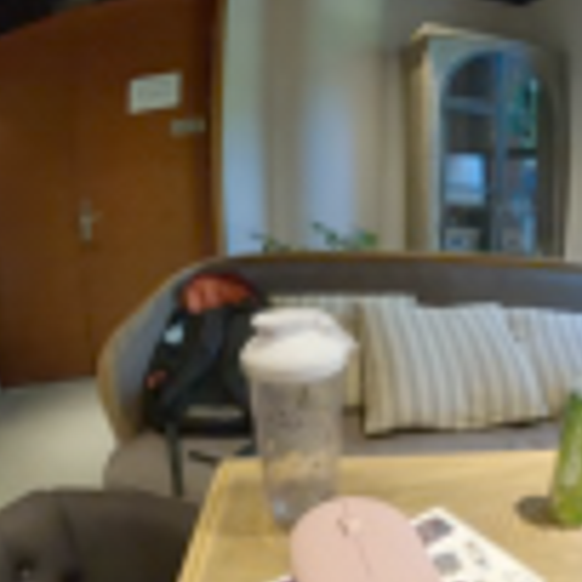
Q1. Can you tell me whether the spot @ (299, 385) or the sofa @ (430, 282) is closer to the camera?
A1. the spot @ (299, 385)

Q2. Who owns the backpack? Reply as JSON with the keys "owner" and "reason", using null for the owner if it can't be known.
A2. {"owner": null, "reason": "I can't tell from the photo who owns the backpack."}

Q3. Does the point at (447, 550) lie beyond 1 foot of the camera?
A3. yes

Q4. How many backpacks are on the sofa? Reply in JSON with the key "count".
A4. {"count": 1}

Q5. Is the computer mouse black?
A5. No, the computer mouse is pink.

